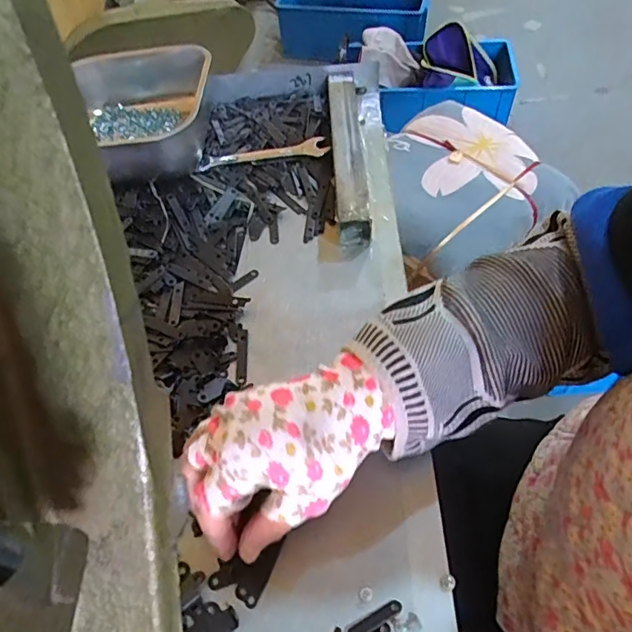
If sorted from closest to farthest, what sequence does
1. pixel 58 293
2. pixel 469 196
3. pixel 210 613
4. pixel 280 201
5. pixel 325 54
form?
1. pixel 58 293
2. pixel 210 613
3. pixel 280 201
4. pixel 469 196
5. pixel 325 54

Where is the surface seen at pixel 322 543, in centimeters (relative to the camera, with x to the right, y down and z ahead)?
(0.4, 14.7, 33.4)

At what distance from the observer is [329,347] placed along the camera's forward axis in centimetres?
41.7

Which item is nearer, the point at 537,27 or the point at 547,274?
the point at 547,274

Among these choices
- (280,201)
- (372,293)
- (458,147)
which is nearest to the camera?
(372,293)

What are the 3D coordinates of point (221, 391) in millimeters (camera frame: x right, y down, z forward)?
(-72, 57, 394)

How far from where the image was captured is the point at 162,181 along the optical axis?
1.701 feet

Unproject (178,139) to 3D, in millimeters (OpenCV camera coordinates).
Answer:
(-127, -163, 479)

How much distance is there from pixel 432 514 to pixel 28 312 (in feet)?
0.947

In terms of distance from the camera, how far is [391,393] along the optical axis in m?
0.292

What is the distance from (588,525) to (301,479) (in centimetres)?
15.2

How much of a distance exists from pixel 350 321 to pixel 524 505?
0.214 metres

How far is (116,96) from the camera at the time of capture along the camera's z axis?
2.002 ft

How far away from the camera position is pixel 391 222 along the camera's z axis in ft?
1.612

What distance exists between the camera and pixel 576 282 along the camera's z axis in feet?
1.060

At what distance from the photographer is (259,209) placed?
1.667 ft

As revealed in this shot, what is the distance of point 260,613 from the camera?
30.9 centimetres

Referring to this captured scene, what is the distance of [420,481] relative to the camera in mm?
348

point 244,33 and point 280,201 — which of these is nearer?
point 280,201

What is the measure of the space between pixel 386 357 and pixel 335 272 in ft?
0.574

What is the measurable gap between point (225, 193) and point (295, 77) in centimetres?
18.0

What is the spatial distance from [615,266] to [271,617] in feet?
0.963
